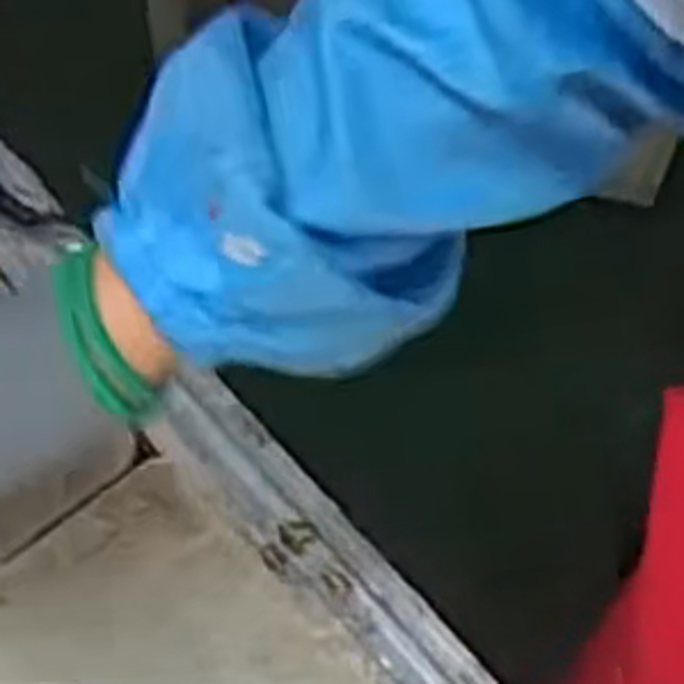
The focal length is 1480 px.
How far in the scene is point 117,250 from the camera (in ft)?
1.407

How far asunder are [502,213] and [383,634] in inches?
8.98

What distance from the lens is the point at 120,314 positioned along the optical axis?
43.0cm

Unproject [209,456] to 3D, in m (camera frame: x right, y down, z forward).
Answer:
(-0.056, 0.048, 0.621)

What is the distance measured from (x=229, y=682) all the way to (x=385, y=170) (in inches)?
9.77

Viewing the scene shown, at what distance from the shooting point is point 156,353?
0.435 meters

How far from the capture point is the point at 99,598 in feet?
1.911

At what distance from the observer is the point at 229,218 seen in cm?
40.0

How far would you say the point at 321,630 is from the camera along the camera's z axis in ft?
1.909

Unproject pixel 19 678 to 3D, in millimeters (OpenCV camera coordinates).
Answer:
(-125, 130, 560)

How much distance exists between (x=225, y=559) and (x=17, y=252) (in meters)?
0.184

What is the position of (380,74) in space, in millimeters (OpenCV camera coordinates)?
(9, -68, 393)

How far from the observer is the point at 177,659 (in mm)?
570

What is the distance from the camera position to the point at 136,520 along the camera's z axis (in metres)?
0.595

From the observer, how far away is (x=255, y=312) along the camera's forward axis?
412 mm

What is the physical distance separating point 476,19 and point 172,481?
281mm

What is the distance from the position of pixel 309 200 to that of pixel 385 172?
2.1cm
